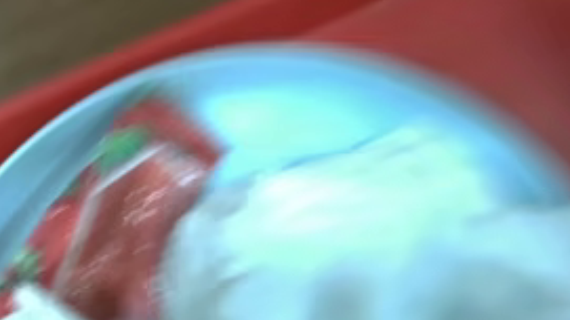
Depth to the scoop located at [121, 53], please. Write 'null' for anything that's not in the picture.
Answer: null
